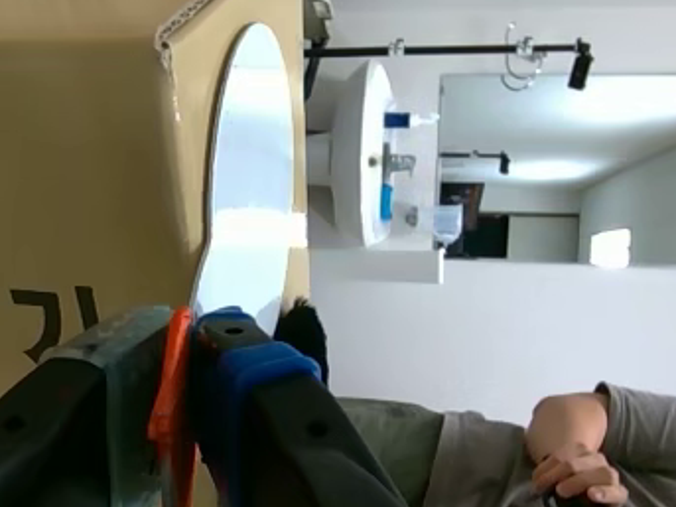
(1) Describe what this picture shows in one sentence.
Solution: A sideways view from a gripper camera shows the gripper's jaws by a long, pale, shiny flat object against cardboard, with a washbasin, a wall mirror and a seated person in grey clothing beyond.
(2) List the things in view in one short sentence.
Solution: In view are gripper jaws, cardboard, a pale shiny flat object, a sink with a faucet, bottles, a mirror, a black rod with hooks, and part of a person.
(3) depth check: the point at <562, 75> vs the point near <243, 180>, which is farther
Solution: The point at <562, 75>
(4) What's the depth of the point at <629, 423> in this frame?
Solution: 0.94 meters
(5) Along the viewing direction, how far away is the point at <160, 281>?
Solution: 0.12 meters
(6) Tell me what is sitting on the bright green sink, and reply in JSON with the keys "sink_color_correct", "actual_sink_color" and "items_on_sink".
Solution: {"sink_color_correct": false, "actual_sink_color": "white", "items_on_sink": ["faucet", "dark blue bottle with a white top", "bright blue item"]}
